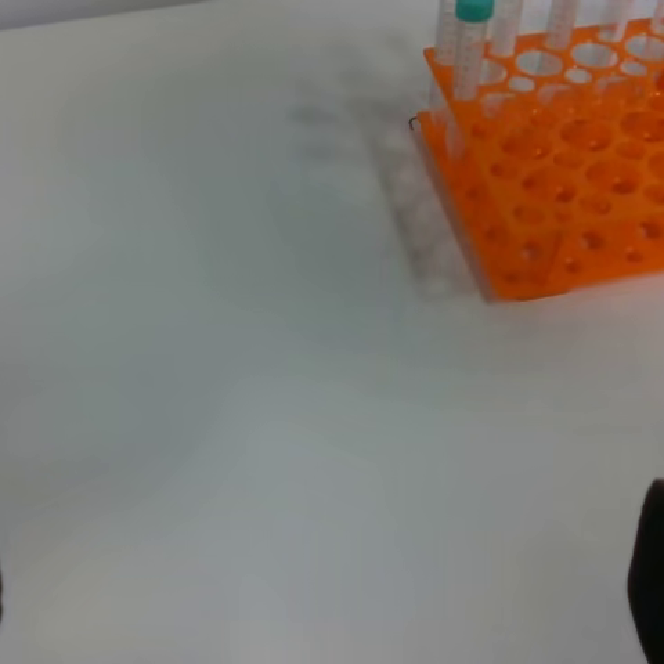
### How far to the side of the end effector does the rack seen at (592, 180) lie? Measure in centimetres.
15.8 centimetres to the right

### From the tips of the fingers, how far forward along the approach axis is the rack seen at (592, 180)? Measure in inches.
13.7 inches

